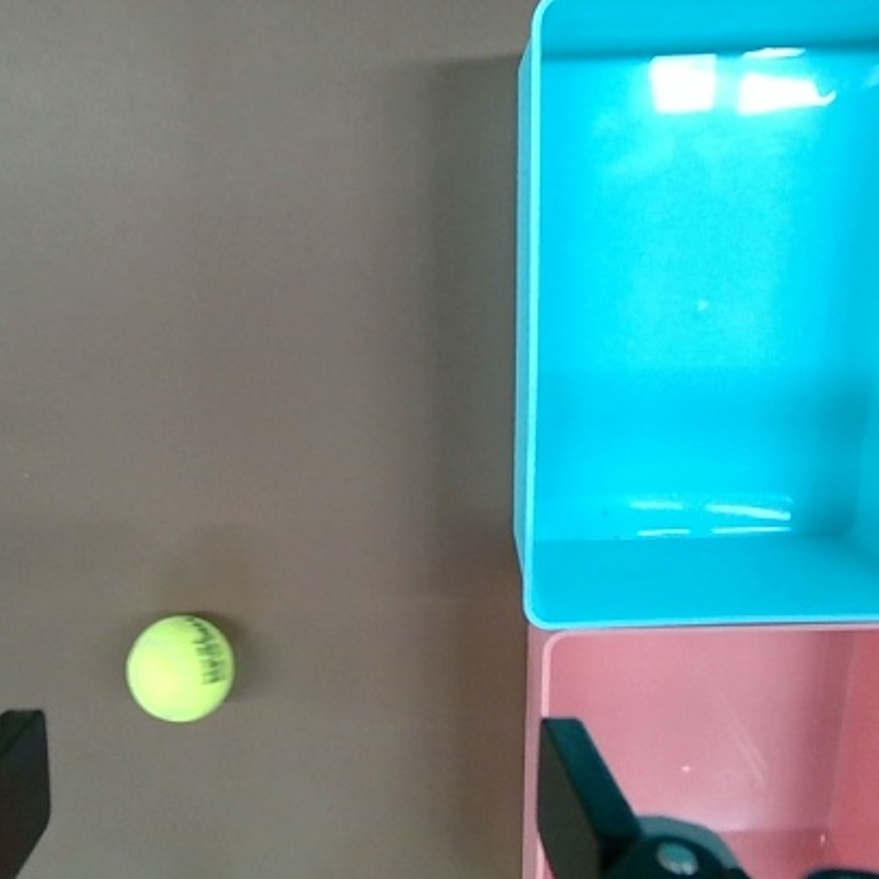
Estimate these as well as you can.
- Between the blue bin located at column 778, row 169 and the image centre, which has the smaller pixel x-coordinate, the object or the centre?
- The centre.
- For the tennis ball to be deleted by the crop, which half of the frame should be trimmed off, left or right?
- Left.
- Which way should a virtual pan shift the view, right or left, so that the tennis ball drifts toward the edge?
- Right.
